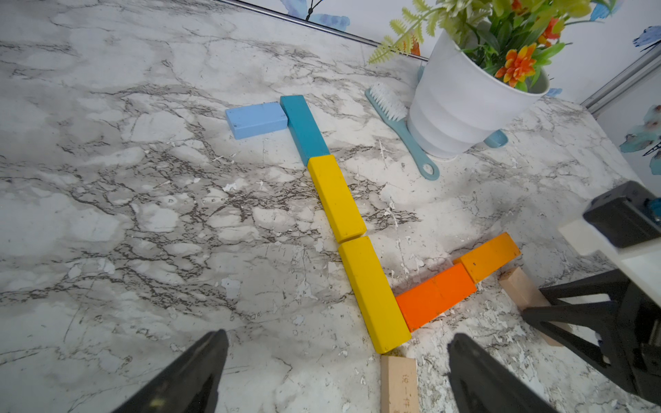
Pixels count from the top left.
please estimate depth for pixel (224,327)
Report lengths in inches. 6.9 in
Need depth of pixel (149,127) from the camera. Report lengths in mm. 231 mm
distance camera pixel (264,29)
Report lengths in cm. 35.5 cm
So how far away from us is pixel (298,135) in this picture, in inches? 10.2 in
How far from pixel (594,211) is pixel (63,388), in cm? 35.7 cm
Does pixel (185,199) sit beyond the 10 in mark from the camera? no
